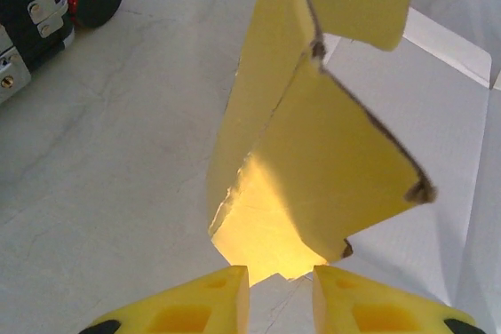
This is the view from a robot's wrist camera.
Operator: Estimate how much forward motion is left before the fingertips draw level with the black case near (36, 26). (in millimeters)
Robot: Moving straight along its axis, the tool tip reaches the level of the black case near (36, 26) after 105 mm.
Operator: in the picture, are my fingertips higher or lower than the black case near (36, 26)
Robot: In the picture, the fingertips appear lower than the black case near (36, 26).
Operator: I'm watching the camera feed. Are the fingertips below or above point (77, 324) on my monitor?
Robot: The fingertips appear above point (77, 324) in the picture.
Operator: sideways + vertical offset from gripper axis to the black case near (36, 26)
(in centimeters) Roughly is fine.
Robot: In the tool frame, pointing the fingers straight at the black case near (36, 26) calls for a shift of 12 cm to the left and 6 cm up.
